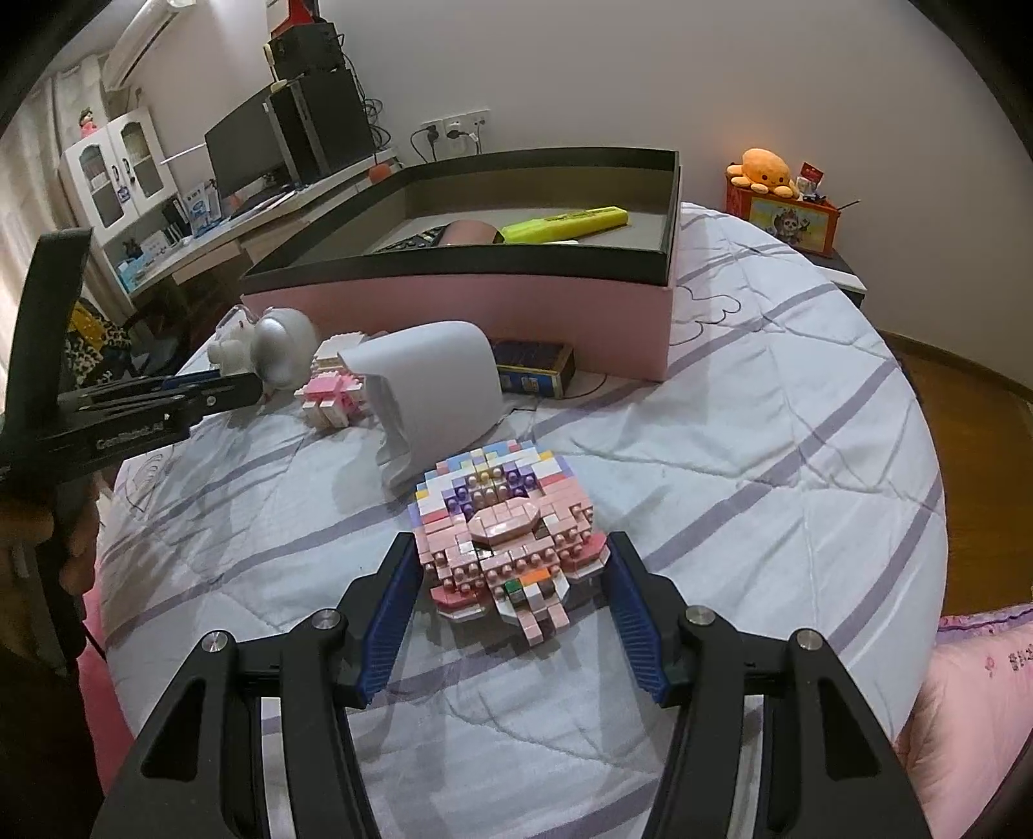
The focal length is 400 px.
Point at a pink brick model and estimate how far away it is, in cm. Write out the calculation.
Pixel: (511, 530)
Opposite edges: (425, 574), (593, 516)
Size in pixels = √((593 − 425)² + (574 − 516)²) = 178 px
Actual size ≈ 4.7 cm
Distance from the camera = focal length × actual size ÷ size in pixels = 400 × 4.7 ÷ 178 = 10.6 cm
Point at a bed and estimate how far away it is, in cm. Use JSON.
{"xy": [743, 414], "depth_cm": 13.6}
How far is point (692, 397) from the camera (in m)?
0.147
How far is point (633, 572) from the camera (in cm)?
9.0
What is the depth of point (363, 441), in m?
0.167
